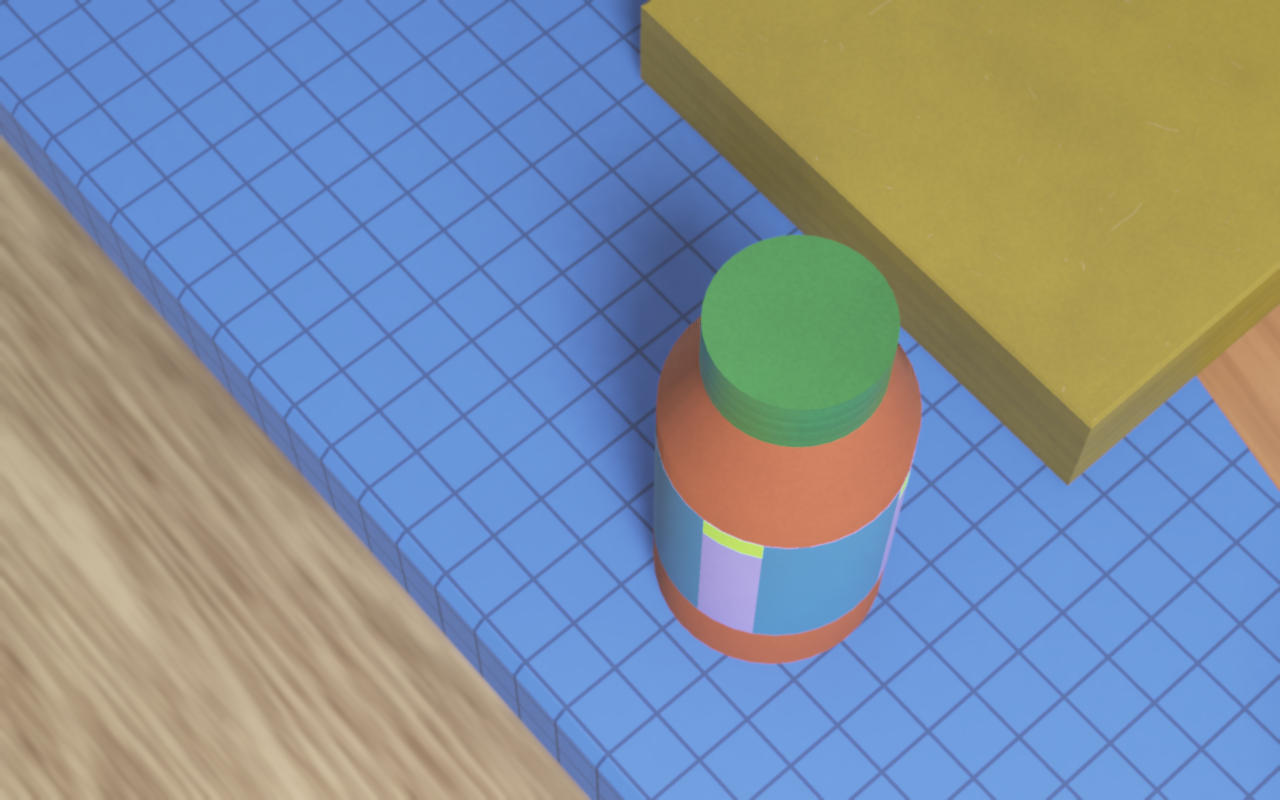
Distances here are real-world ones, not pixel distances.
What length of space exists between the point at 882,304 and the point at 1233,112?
0.127 meters

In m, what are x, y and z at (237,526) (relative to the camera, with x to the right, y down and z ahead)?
(-0.226, 0.071, 1.302)

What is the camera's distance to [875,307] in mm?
350

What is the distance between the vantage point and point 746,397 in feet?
1.131

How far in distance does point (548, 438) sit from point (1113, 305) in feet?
0.356

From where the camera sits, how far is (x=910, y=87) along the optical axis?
17.55 inches

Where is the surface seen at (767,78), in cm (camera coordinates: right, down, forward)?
(2.5, -6.2, 44.7)

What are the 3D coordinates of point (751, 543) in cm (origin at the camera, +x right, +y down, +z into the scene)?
(1.8, 2.3, 37.4)

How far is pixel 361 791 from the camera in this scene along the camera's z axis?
4.051 feet

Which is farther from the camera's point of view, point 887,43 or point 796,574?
point 887,43

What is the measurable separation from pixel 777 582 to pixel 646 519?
0.054 m

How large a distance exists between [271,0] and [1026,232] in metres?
0.168

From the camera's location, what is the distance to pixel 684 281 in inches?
18.02

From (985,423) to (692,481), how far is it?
0.315 feet

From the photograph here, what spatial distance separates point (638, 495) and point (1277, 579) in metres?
0.120

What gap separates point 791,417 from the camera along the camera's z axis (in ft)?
1.133

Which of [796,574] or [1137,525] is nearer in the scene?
[796,574]

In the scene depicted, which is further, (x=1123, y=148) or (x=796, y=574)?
(x=1123, y=148)

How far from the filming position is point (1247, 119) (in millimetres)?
443

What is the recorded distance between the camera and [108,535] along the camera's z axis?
4.264 ft

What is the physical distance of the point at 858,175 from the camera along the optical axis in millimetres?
437
